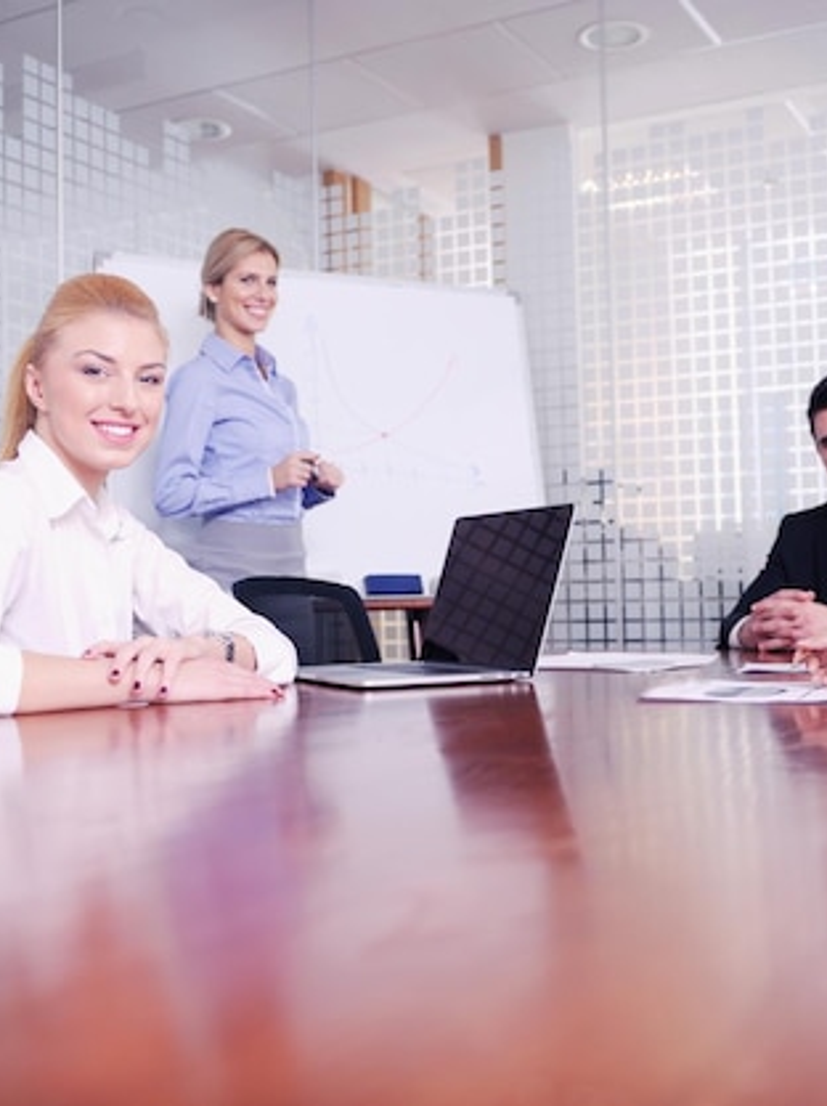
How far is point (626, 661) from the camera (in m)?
1.853
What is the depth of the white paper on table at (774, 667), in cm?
173.2
